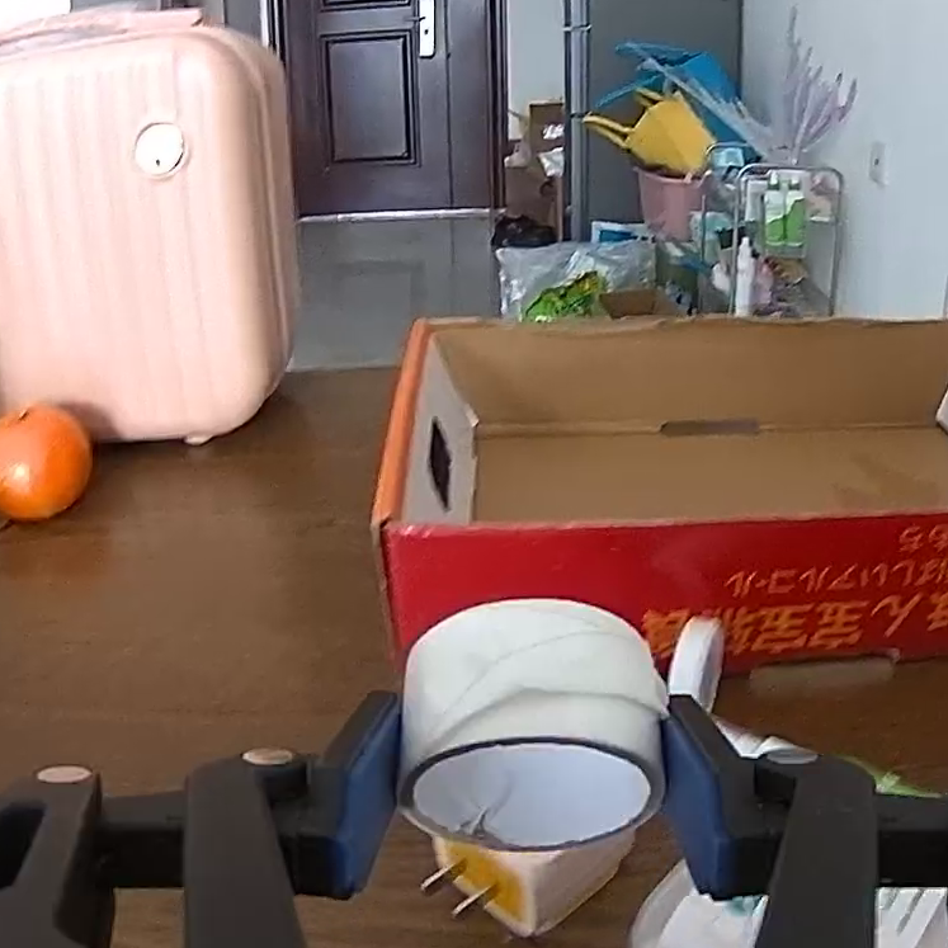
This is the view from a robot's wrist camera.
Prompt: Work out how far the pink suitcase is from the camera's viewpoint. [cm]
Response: The camera is 44.2 centimeters from the pink suitcase.

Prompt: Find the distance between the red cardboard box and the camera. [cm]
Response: About 48.7 centimeters.

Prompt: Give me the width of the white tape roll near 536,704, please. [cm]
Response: Best guess: 3.8 centimeters.

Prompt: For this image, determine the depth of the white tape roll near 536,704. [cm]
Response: Depth: 13.3 centimeters.

